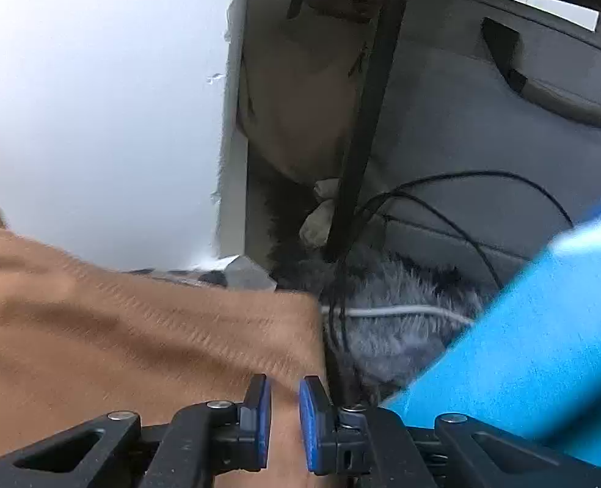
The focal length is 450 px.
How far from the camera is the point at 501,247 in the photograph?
411 millimetres

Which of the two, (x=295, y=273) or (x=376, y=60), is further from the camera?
(x=295, y=273)

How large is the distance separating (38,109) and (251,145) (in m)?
0.323

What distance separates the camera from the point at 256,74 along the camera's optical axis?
52.6 cm

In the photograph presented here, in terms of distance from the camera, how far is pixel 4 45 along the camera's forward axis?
7.53 inches

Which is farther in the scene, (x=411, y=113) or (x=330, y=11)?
(x=330, y=11)

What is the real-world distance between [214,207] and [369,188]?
0.207 m

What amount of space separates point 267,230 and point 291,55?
0.727 ft

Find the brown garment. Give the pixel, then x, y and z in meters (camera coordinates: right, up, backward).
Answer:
[24,352], at (-0.106, -0.040, -0.147)

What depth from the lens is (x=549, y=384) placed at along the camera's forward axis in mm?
82

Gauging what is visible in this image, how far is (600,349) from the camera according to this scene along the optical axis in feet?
0.234

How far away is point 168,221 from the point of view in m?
0.267

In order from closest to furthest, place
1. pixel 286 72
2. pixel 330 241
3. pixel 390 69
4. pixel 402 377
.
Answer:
pixel 402 377 → pixel 390 69 → pixel 330 241 → pixel 286 72

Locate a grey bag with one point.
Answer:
(512, 107)

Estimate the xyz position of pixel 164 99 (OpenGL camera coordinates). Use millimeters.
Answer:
(-71, 78, -226)

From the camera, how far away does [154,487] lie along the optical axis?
0.060 meters

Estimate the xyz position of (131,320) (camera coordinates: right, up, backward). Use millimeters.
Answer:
(-70, -31, -176)

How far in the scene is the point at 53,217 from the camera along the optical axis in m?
0.251

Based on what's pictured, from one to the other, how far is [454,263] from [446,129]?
130mm
